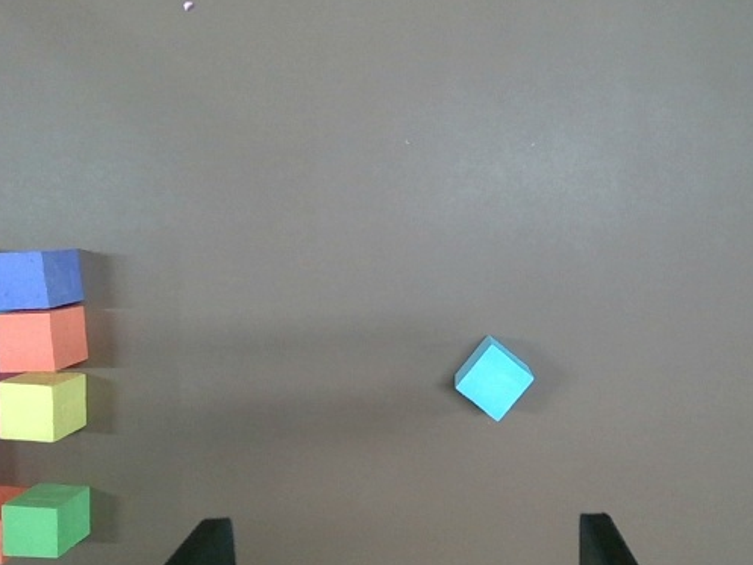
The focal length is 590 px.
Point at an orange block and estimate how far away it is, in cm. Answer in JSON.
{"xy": [44, 341], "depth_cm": 60.9}
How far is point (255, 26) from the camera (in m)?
0.620
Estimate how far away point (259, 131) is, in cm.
63.5
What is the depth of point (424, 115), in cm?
63.2
